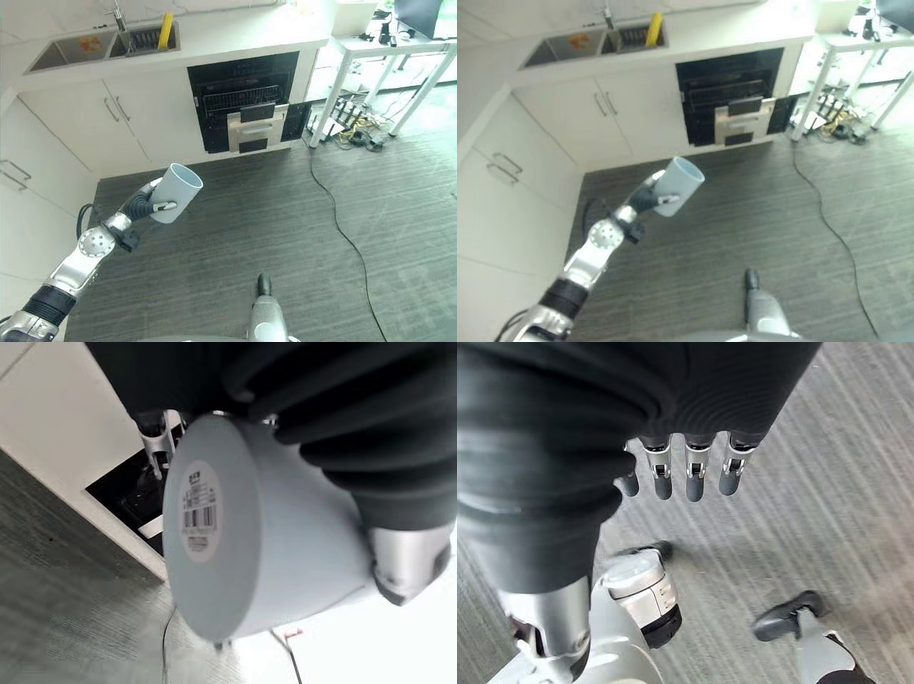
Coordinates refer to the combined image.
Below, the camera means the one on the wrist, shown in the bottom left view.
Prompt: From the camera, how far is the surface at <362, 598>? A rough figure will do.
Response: 91 mm

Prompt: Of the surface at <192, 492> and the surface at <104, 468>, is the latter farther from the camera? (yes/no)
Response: yes

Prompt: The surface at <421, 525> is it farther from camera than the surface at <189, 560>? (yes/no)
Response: no

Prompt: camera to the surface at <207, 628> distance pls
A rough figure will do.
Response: 85 mm

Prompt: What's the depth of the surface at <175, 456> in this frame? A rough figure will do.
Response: 103 mm

